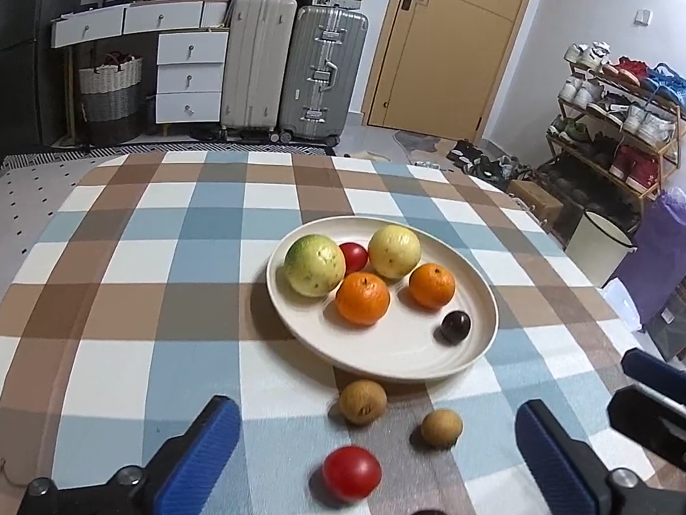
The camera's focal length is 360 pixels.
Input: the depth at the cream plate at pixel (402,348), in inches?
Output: That's 11.1 in.
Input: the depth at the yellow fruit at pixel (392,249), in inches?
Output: That's 12.2 in.
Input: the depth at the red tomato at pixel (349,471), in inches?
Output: That's 6.9 in.
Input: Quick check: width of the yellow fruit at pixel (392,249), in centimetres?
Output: 4.8 cm
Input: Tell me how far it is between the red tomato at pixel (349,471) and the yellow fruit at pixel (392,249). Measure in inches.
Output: Looks like 7.5 in.
